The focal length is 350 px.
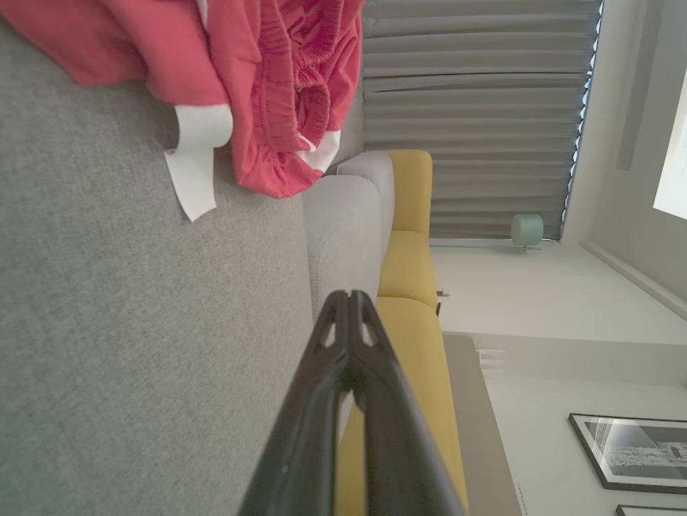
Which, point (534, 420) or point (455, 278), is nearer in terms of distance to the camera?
point (534, 420)

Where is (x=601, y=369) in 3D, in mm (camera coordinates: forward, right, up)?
(1944, 1494, -644)

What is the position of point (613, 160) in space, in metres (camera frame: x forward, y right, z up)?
(3.188, 2.506, 0.903)

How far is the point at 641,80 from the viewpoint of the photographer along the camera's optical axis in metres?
2.847

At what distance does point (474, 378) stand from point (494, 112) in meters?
2.709

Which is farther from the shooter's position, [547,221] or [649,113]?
[547,221]

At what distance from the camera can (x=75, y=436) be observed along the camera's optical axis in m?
0.114

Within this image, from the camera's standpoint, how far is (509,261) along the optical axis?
3.112 m

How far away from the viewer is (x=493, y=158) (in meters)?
3.483

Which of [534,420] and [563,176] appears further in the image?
[563,176]

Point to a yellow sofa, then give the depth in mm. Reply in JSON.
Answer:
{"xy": [413, 272], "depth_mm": 2047}

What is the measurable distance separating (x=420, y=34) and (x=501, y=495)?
3.523 metres

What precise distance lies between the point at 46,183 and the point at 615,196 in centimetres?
402.5

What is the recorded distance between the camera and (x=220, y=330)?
0.649 feet

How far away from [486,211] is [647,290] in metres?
1.586

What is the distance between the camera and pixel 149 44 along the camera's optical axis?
0.363 ft

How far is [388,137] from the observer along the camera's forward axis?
356.1cm

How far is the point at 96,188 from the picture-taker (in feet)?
0.399
